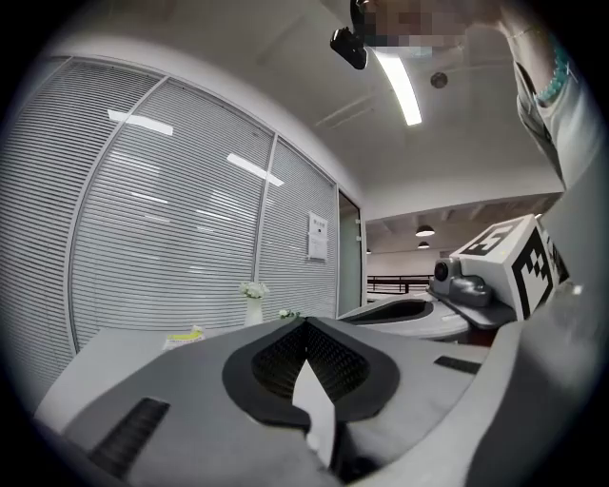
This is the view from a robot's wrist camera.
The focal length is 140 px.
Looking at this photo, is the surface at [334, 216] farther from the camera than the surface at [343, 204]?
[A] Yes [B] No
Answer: [B]
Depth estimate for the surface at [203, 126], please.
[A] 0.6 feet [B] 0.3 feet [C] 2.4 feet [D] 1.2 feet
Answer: [C]
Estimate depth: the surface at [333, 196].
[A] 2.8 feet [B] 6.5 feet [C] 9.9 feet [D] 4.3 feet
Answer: [B]
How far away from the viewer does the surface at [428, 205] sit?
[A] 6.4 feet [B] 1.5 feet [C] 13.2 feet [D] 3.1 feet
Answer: [A]
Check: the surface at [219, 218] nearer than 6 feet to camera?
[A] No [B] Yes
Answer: [B]
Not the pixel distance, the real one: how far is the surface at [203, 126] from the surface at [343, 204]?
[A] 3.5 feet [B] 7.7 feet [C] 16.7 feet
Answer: [B]
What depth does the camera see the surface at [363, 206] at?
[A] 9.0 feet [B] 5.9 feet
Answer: [A]
